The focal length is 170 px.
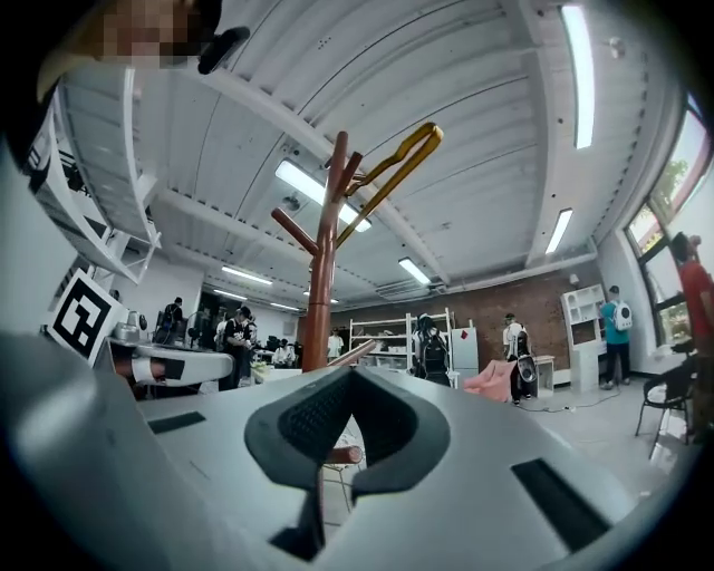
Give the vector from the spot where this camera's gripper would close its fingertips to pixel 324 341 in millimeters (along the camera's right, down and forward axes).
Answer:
(-37, 25, 108)

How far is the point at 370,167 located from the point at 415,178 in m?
0.537

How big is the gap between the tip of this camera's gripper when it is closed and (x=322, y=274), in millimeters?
156

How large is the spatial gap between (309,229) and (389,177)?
1.570 m

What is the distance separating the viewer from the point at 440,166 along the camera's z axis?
4.980 ft

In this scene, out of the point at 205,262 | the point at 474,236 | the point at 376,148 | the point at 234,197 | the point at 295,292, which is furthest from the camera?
the point at 295,292

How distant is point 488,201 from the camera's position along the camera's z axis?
1.818 meters

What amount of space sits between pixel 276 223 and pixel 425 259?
2.744m

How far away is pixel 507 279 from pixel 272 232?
5095mm

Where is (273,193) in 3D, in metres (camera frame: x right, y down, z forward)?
(-1.117, -1.202, 1.968)

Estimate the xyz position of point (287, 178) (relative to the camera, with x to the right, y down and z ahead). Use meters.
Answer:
(-0.661, -0.985, 1.377)

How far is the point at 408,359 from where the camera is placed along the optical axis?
385.4cm

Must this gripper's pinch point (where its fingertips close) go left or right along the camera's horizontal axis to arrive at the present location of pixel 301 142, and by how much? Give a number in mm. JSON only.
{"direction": "left", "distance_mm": 483}

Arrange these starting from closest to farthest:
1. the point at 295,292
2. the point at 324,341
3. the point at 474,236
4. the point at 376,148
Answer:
1. the point at 324,341
2. the point at 376,148
3. the point at 474,236
4. the point at 295,292

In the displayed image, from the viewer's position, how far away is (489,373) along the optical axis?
214.7cm

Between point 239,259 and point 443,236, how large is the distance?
4.660 m

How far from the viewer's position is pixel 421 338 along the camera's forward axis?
6.518ft

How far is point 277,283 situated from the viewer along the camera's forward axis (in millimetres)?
4955

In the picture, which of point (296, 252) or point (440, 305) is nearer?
point (296, 252)

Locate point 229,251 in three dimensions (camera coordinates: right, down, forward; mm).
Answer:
(-3040, -750, 3405)

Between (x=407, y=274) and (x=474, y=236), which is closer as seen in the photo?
(x=474, y=236)

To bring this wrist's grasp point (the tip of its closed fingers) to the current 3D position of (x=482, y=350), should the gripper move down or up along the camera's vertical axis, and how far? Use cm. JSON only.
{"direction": "down", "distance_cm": 150.3}

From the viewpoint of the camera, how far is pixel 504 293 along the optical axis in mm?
3212

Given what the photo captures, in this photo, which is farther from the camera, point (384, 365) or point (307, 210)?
point (384, 365)

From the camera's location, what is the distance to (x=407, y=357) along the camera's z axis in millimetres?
3893

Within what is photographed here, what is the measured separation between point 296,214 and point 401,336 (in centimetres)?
379.1

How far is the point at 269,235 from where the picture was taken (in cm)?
285.0
